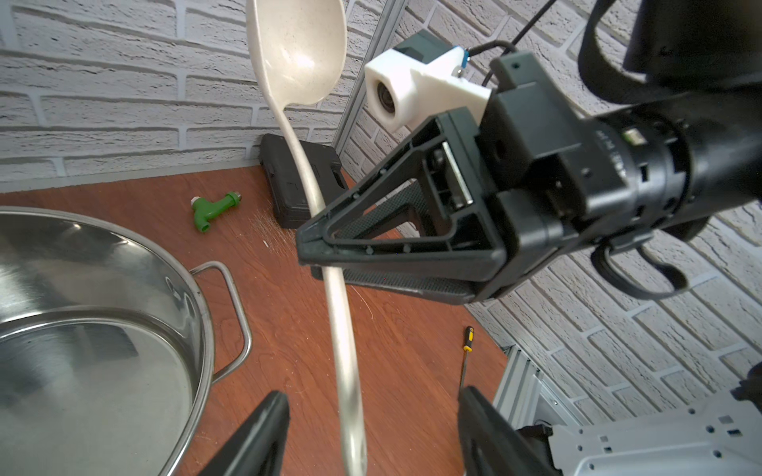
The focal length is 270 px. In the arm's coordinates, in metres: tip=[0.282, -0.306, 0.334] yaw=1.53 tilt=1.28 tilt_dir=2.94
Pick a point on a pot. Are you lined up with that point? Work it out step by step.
Pot: at (107, 334)
Where the gripper would land if lowered straight down: (349, 411)
Offset right in the picture ≈ -0.189 m
Offset up in the picture ≈ 0.115 m
Picture right, in the arm's axes = (cos(yaw), sin(yaw)) = (cos(1.53), sin(1.53)) = (0.041, 0.999)
Picture up, in the arm's axes = (-sin(yaw), cos(yaw)) = (-0.999, 0.041)
Move = offset right × picture right + offset up × picture up = -0.189 × (0.041, 0.999) + 0.115 × (-0.999, 0.041) = (-0.123, -0.184) m
Target = tip + move = (0.282, -0.306) + (-0.123, -0.184) = (0.159, -0.490) m
Distance to move = √((-0.123)² + (-0.184)²) = 0.221 m
Lined up (within 0.02 m)? 0.221 ≥ 0.02, so no
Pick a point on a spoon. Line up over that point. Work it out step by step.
Spoon: at (295, 30)
Where the gripper would land if lowered straight down: (349, 411)
Offset right in the picture ≈ -0.081 m
Offset up in the picture ≈ 0.187 m
Picture right, in the arm's axes = (cos(yaw), sin(yaw)) = (cos(1.53), sin(1.53)) = (0.041, 0.999)
Picture up, in the arm's axes = (-sin(yaw), cos(yaw)) = (-0.999, 0.041)
Move = offset right × picture right + offset up × picture up = -0.081 × (0.041, 0.999) + 0.187 × (-0.999, 0.041) = (-0.190, -0.073) m
Target = tip + move = (0.282, -0.306) + (-0.190, -0.073) = (0.092, -0.379) m
Distance to move = √((-0.190)² + (-0.073)²) = 0.204 m
Lined up before the move (within 0.02 m)? 0.204 ≥ 0.02, so no
